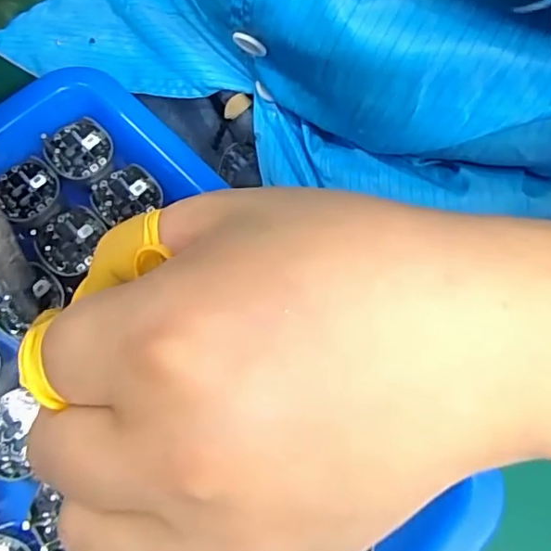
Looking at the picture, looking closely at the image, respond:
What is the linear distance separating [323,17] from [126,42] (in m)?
0.20

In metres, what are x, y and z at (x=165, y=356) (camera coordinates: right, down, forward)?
(-0.021, 0.014, 0.111)

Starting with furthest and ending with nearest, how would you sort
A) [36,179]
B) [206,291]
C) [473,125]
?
[473,125] > [36,179] > [206,291]

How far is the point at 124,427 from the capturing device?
11.7 centimetres

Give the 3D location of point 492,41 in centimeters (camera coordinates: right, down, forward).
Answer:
(8.6, -9.5, 22.0)

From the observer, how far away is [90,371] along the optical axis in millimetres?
121

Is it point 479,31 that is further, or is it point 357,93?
point 357,93

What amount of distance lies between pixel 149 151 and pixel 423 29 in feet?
0.40

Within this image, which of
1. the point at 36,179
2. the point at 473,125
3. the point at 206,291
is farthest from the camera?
the point at 473,125

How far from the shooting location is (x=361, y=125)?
0.916 ft

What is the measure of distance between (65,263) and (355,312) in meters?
0.13

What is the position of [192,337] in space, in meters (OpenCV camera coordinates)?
(-0.016, 0.011, 0.112)

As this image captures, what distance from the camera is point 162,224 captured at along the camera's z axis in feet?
0.51

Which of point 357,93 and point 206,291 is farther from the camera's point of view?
point 357,93

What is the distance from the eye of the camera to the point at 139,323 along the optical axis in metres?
0.12

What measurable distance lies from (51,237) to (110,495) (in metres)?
0.11

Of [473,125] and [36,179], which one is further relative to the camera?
[473,125]

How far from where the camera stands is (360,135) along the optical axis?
28.6 centimetres

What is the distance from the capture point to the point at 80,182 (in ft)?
0.71

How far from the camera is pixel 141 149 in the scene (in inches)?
8.51

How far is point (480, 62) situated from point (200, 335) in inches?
7.02

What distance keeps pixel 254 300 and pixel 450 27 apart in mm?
168

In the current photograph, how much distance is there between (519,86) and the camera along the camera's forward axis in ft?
0.74
